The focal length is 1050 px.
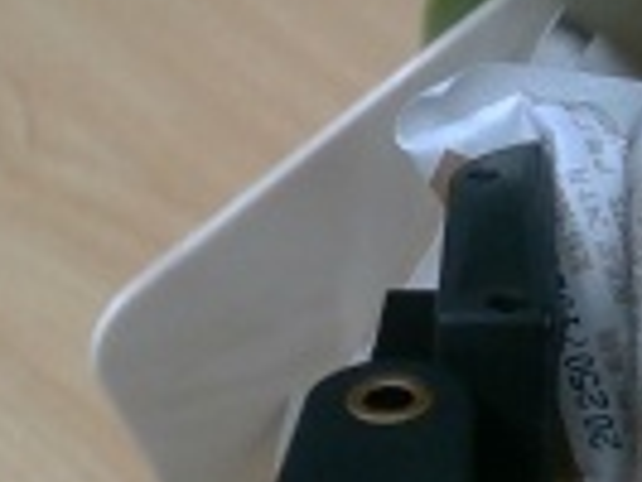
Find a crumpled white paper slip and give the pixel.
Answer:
(610, 315)

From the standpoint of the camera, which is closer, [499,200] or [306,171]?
[499,200]

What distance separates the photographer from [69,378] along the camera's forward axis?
0.28 meters

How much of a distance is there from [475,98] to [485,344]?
0.197 feet

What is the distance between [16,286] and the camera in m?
0.30

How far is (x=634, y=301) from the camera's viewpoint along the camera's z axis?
3.80 inches

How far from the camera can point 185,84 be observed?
345 mm

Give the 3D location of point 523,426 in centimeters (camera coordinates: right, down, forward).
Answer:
(1.5, 1.4, 7.8)

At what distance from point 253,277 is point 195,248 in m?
0.01

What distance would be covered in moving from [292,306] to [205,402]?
0.065 feet

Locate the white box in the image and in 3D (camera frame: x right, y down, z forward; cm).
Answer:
(253,315), at (-0.9, 1.1, 16.5)

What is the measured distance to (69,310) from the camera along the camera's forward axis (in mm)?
294

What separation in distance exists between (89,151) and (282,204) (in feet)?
0.62

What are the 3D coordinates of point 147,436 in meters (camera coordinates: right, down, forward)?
(-0.025, 0.029, 0.164)

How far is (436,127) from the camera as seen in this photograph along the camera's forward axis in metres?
0.13

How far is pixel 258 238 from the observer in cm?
15.7

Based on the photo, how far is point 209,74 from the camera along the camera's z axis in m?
0.35
